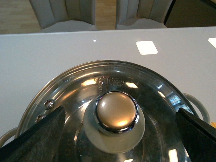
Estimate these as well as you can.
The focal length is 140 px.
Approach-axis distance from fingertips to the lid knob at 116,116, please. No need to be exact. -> Roughly 0.01m ahead of the tips.
